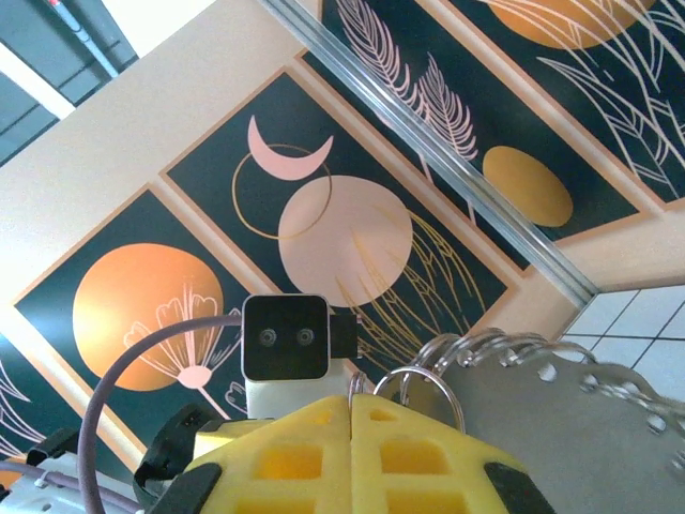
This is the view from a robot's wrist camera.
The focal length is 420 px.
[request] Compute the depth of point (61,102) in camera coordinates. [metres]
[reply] 1.963 metres
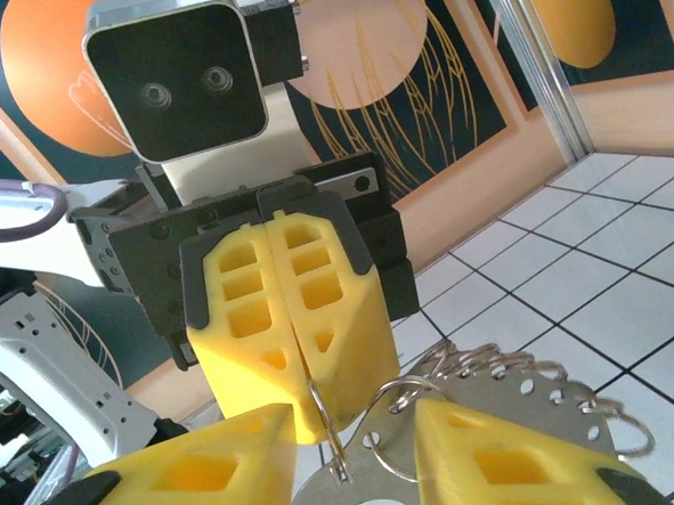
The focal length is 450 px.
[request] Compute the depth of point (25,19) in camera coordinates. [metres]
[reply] 0.646 metres
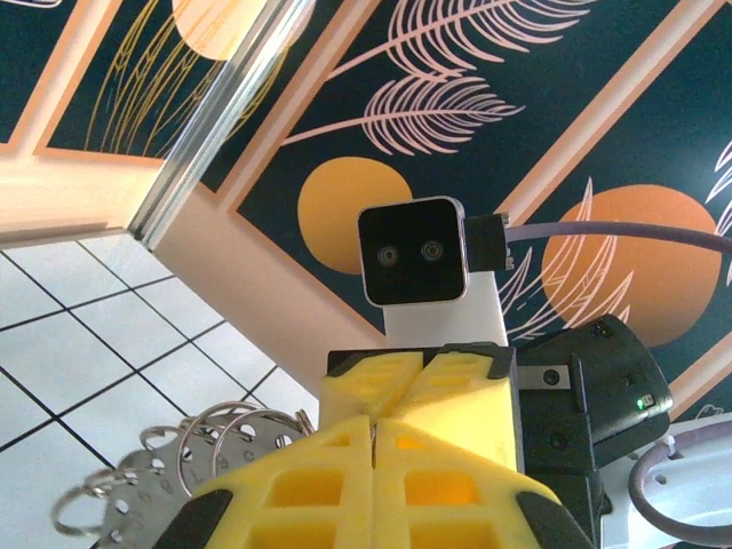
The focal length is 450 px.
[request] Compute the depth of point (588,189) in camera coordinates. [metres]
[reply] 0.614 metres
